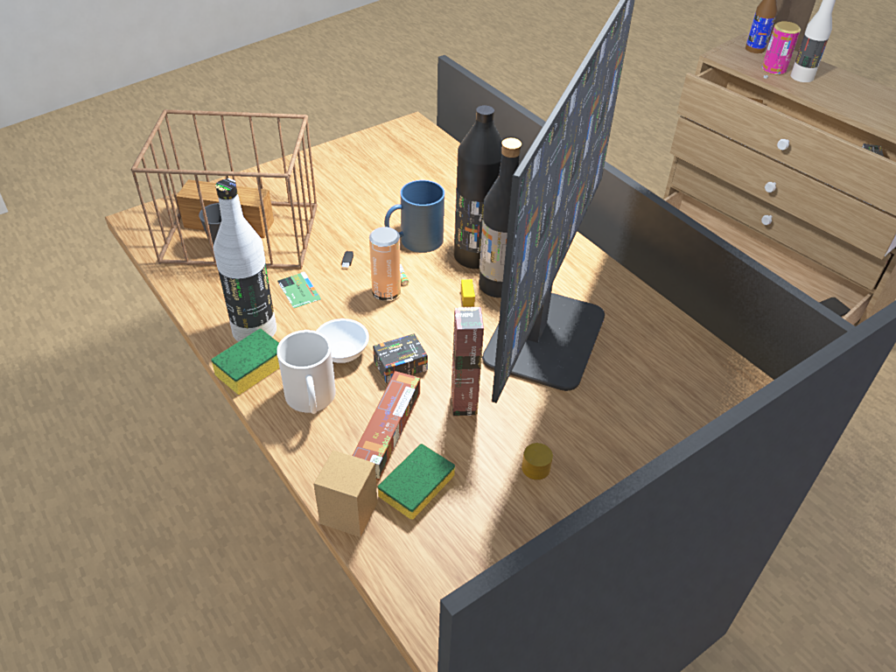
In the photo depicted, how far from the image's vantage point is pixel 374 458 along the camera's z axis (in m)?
1.182

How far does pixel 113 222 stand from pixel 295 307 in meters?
0.463

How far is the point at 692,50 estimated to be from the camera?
3865mm

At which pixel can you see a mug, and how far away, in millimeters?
(420, 219), 1527 millimeters

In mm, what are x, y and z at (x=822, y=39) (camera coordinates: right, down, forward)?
(959, -759, 2087)

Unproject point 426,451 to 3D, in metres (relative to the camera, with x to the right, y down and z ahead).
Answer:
(-0.032, 0.172, 1.210)

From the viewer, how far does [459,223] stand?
4.919ft

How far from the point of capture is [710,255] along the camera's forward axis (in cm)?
146.1

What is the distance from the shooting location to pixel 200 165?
3069 mm

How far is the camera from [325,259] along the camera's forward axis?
1563mm

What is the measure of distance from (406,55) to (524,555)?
3315 millimetres

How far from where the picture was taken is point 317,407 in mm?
1288

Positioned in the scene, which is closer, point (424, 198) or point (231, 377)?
point (231, 377)

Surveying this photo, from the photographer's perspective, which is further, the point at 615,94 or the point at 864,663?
the point at 864,663

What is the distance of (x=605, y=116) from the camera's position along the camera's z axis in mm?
1331

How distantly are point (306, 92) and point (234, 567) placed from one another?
2.249m

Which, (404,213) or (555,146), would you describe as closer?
(555,146)

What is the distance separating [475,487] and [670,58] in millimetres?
3175

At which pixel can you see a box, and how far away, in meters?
(346, 493), 1.070 meters
